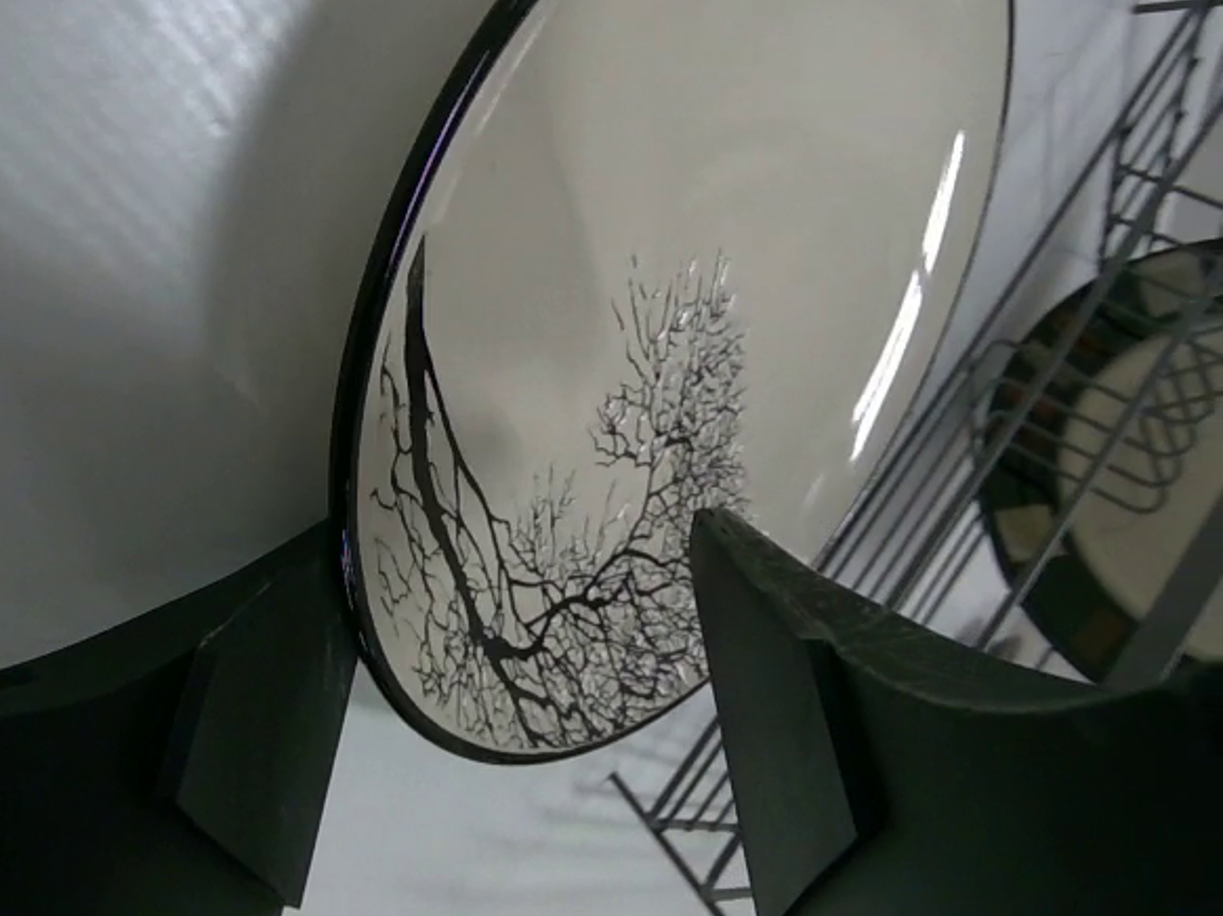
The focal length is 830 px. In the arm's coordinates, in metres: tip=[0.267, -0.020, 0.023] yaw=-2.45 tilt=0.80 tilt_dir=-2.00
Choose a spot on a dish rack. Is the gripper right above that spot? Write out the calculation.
Dish rack: at (913, 551)
Where the gripper would land: (477, 488)
Error right in the image ~ 0.275 m
Error up in the image ~ -0.185 m
Image right, in the arm's axes = (cos(yaw), sin(yaw)) = (cos(-2.45), sin(-2.45)) = (-0.770, -0.638)
Image up, in the arm's axes = (-sin(yaw), cos(yaw)) = (0.638, -0.770)
Move = error right * image right + error up * image up = 0.275 * (-0.770, -0.638) + (-0.185) * (0.638, -0.770) = (-0.330, -0.033) m
Goal = tip + move = (0.267, -0.020) + (-0.330, -0.033) = (-0.063, -0.053) m
Distance to move = sqrt((-0.330)**2 + (-0.033)**2) = 0.332 m
Lined up (within 0.02 m)? 0.332 >= 0.02, so no
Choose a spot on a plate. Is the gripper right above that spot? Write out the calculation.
Plate: at (679, 230)
Where the gripper would land: (477, 488)
Error right in the image ~ 0.059 m
Error up in the image ~ 0.037 m
Image right, in the arm's axes = (cos(yaw), sin(yaw)) = (cos(-2.45), sin(-2.45)) = (-0.770, -0.638)
Image up, in the arm's axes = (-sin(yaw), cos(yaw)) = (0.638, -0.770)
Move = error right * image right + error up * image up = 0.059 * (-0.770, -0.638) + 0.037 * (0.638, -0.770) = (-0.022, -0.066) m
Goal = tip + move = (0.267, -0.020) + (-0.022, -0.066) = (0.245, -0.086) m
Distance to move = sqrt((-0.022)**2 + (-0.066)**2) = 0.070 m
Lined up (within 0.02 m)? 0.070 >= 0.02, so no
